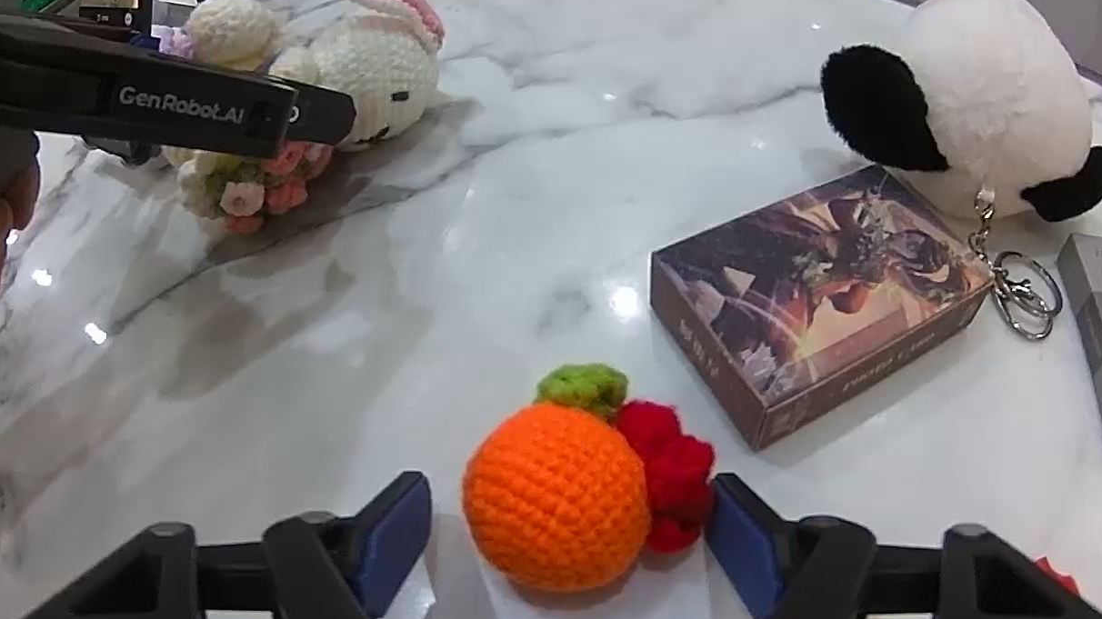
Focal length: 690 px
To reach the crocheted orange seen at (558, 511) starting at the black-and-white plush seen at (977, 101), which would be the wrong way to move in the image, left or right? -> Right
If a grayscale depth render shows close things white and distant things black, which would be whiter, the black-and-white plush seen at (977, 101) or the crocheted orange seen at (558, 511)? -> The crocheted orange
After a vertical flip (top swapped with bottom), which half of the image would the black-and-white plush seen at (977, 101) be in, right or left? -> Right
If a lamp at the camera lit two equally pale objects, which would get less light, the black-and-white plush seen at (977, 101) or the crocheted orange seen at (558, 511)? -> The black-and-white plush
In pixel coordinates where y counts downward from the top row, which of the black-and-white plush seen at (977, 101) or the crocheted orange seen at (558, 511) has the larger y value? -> The crocheted orange
